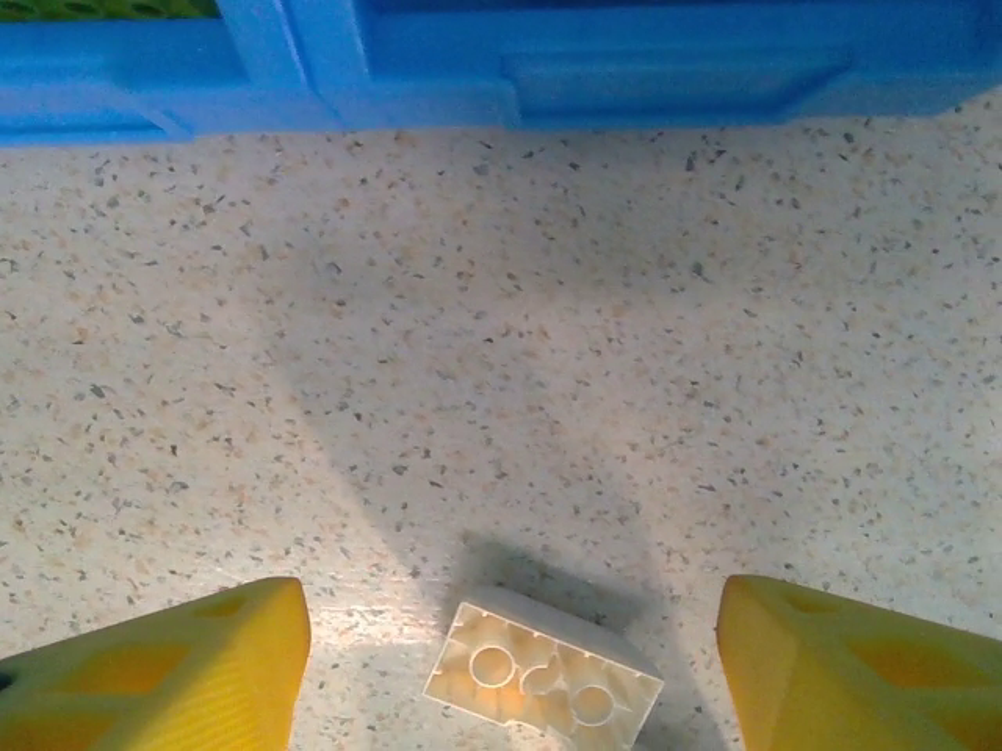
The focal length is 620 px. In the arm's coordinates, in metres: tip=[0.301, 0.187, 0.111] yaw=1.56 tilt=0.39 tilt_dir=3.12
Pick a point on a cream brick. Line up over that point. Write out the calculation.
Cream brick: pixel (542, 684)
Going straight down, the gripper lands at: (509, 468)
Offset right in the picture ≈ 0.009 m
Offset up in the picture ≈ -0.061 m
Picture right, in the arm's axes = (cos(yaw), sin(yaw)) = (cos(1.56), sin(1.56)) = (0.011, 1.000)
Picture up, in the arm's axes = (-sin(yaw), cos(yaw)) = (-1.000, 0.011)
Move = offset right × picture right + offset up × picture up = 0.009 × (0.011, 1.000) + (-0.061) × (-1.000, 0.011) = (0.061, 0.008) m
Goal = tip + move = (0.301, 0.187) + (0.061, 0.008) = (0.362, 0.195) m
Distance to move = √(0.061² + 0.008²) = 0.062 m
Lined up already (within 0.02 m)? 0.062 ≥ 0.02, so no
